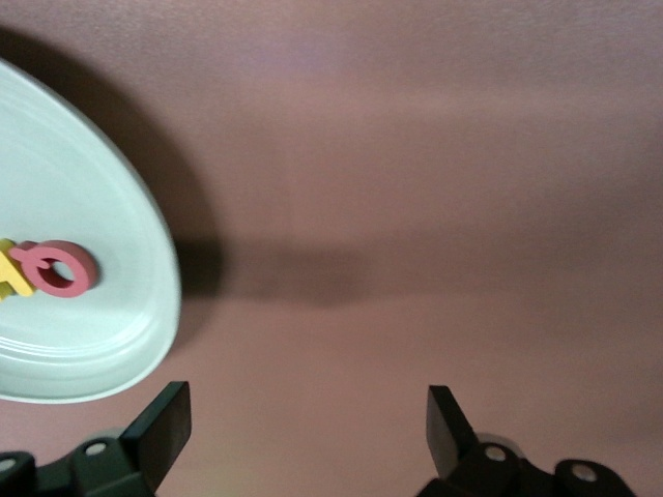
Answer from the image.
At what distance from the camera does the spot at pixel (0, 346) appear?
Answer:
24 centimetres.
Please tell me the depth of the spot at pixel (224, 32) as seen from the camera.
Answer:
16 centimetres.
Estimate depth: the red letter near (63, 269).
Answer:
21 centimetres.
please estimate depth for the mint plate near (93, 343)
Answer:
24 centimetres.
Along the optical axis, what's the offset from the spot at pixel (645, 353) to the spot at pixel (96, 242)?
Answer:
-4 centimetres.
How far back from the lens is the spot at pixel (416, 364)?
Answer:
25 centimetres.
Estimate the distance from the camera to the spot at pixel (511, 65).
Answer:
16 centimetres.
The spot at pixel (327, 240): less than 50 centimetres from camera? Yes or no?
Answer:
Yes.
